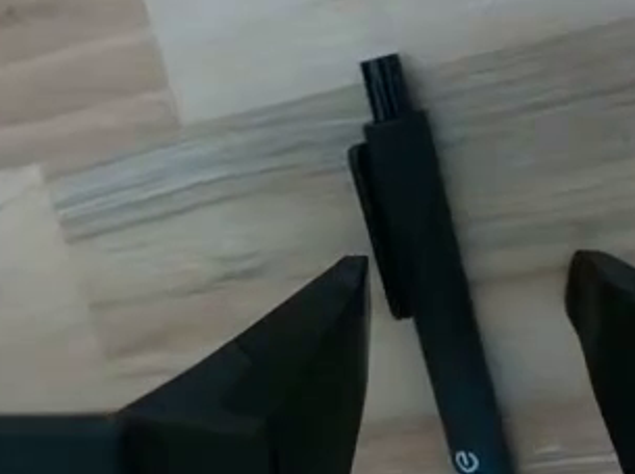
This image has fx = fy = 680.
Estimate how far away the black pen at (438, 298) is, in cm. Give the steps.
Physical size ≈ 1.3 cm
Opposite edges: (393, 309), (468, 291)
Size in the image = √((468 - 393)² + (309 - 291)²) = 77 px
Distance from the camera = focal length × physical size / size in the image = 680 × 1.3 / 77 = 11.5 cm
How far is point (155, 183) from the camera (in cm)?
11.8
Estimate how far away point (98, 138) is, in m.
0.117
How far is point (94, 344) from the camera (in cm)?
12.5
